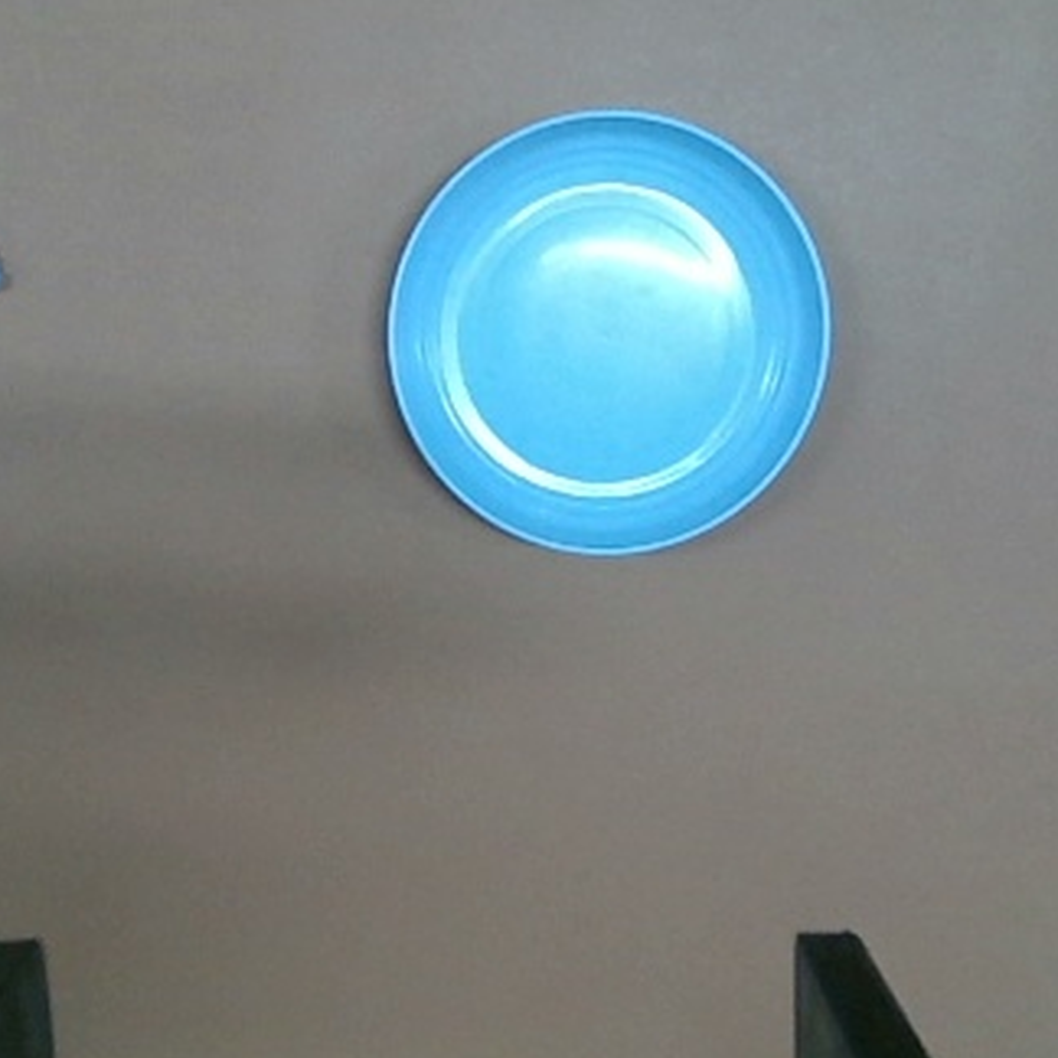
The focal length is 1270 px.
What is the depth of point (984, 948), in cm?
64.0
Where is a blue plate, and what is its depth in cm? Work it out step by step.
Position in the image: (609, 318)
Opposite edges: (609, 112), (609, 553)
Size in pixels = 553 - 112 = 441 px
Actual size ~ 19.7 cm
Distance = focal length * actual size / size in pixels = 1270 * 19.7 / 441 = 56.7 cm
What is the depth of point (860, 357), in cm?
58.9
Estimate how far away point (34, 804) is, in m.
0.624
